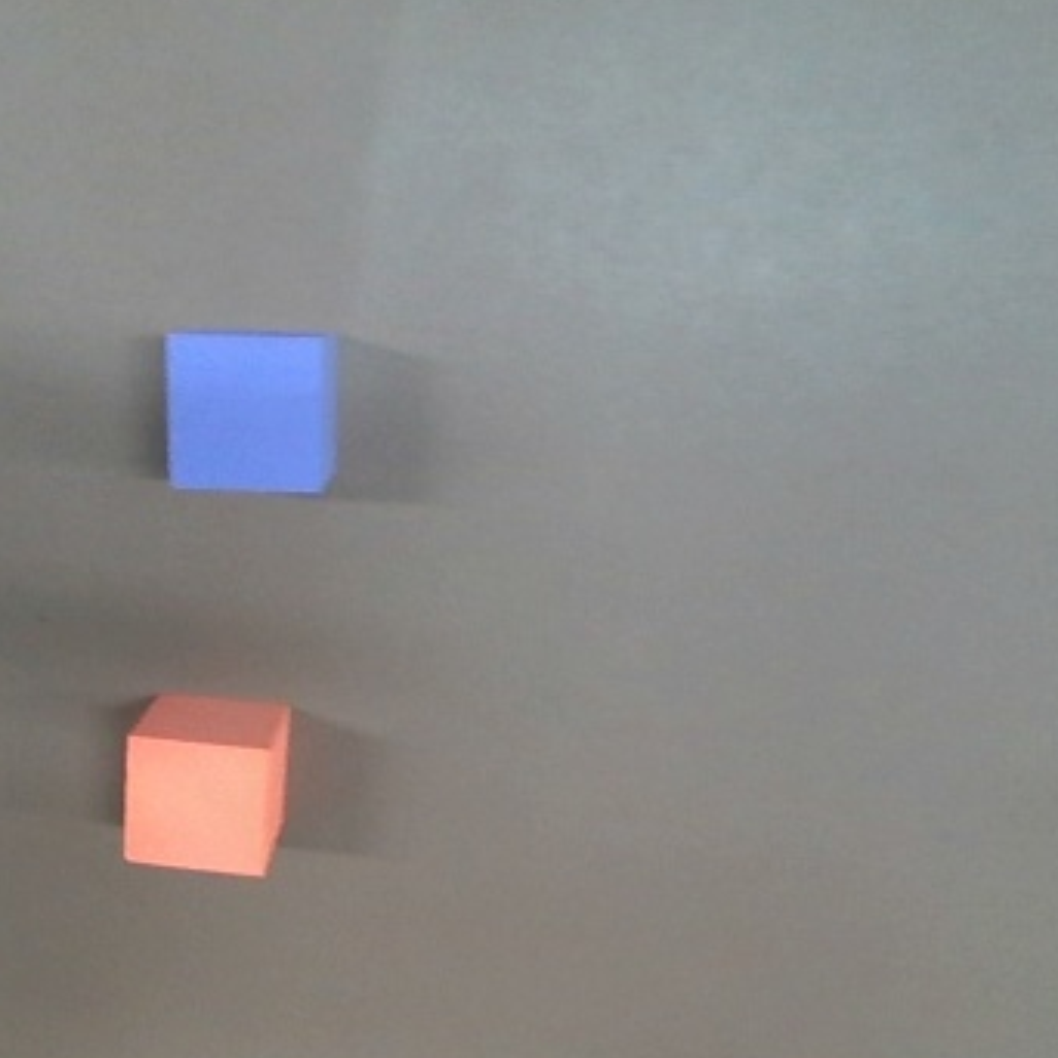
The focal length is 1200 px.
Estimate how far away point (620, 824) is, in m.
0.58
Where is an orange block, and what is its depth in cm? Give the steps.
Position in the image: (205, 756)
Opposite edges: (198, 871), (211, 698)
Size in pixels = √((211 - 198)² + (871 - 698)²) = 173 px
True size ≈ 8.0 cm
Distance from the camera = focal length × true size / size in pixels = 1200 × 8.0 / 173 = 55.5 cm
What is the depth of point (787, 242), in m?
0.49
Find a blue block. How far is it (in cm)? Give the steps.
Position in the image: (252, 400)
Opposite edges: (168, 412), (335, 412)
Size in pixels = 335 - 168 = 167 px
True size ≈ 6.6 cm
Distance from the camera = focal length × true size / size in pixels = 1200 × 6.6 / 167 = 47.4 cm
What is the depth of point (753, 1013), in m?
0.61
